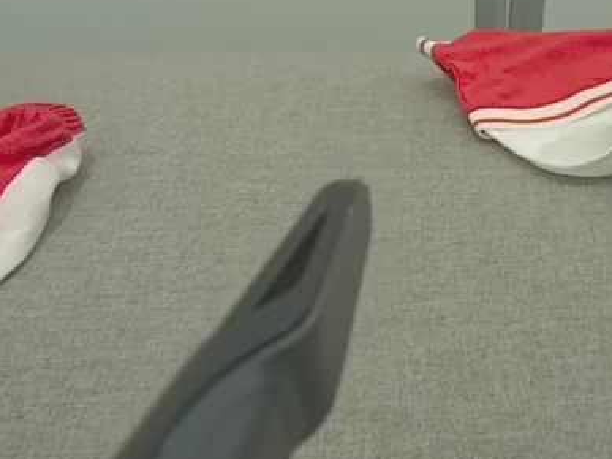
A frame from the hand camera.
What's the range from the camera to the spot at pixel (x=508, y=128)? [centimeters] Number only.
36.4
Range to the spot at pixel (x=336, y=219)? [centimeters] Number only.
9.9
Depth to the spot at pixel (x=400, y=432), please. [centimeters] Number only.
24.4
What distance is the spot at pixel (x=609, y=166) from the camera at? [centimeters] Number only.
32.7
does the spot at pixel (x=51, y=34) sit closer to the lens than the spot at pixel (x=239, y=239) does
Nope.
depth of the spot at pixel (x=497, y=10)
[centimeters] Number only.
78.8
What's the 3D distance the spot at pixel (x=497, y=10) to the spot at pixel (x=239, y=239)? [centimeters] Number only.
56.4
